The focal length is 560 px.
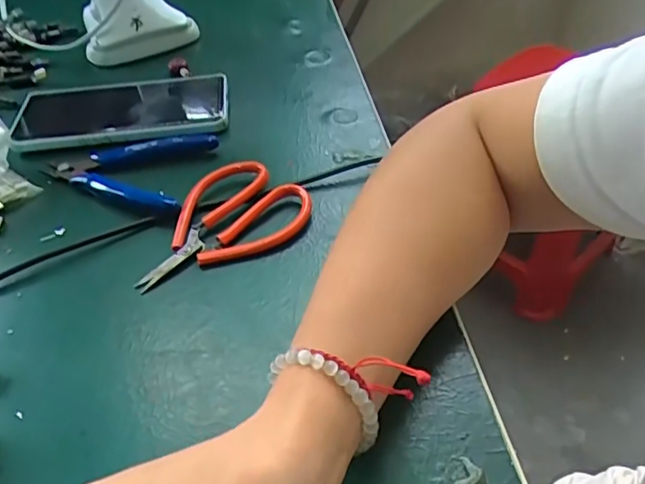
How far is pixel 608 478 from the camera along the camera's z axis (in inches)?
19.19

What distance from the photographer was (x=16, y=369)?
0.288 metres

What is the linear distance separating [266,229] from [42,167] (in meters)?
0.181

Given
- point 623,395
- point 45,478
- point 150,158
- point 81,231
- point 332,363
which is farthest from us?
point 623,395

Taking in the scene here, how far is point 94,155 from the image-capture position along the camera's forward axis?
0.416m

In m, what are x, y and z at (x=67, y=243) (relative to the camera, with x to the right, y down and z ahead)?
(-0.162, 0.001, 0.355)

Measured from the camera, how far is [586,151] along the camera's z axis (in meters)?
0.238

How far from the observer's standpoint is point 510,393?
1115mm

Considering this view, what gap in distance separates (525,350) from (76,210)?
99.7 centimetres

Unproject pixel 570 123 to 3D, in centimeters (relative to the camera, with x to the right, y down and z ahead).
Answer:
(10.8, -5.2, 24.2)

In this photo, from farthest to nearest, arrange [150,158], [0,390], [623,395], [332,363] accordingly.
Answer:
[623,395]
[150,158]
[0,390]
[332,363]

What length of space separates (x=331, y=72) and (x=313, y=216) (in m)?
0.184

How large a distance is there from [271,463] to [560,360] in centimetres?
109.5

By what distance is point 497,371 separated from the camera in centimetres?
114.5

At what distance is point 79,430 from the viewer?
258 millimetres

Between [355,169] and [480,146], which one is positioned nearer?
[480,146]

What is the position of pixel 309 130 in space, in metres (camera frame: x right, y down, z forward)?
(-0.010, -0.085, 0.424)

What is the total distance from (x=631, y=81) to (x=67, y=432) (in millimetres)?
288

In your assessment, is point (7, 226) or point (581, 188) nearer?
point (581, 188)

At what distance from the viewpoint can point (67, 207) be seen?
378mm

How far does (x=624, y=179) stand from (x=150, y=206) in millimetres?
272

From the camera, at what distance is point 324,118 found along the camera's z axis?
0.433 metres

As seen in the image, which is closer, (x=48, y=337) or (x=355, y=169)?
(x=48, y=337)
